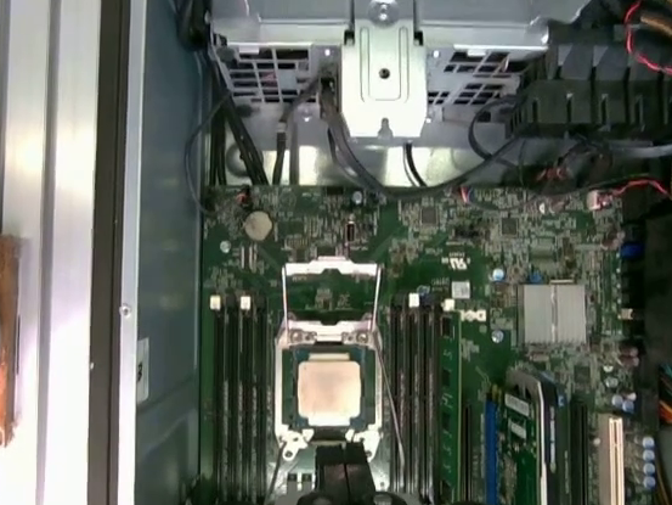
Which one is more distant from the lens: the point at 26,275 or the point at 659,51? Use a full sentence.

Out of the point at 26,275 and the point at 659,51, the one further from the camera is the point at 26,275.

I'm trying to figure out if the point at 634,95 or the point at 10,279 is closer to the camera. Which? Use a full sentence.

Checking the point at 634,95 against the point at 10,279, the one with less depth is the point at 634,95.

how far between the point at 174,72 and the point at 10,279
I need it in centimetres. Use a full sentence.

Taking depth into account, the point at 174,72 and the point at 10,279 are 20.2 cm apart.

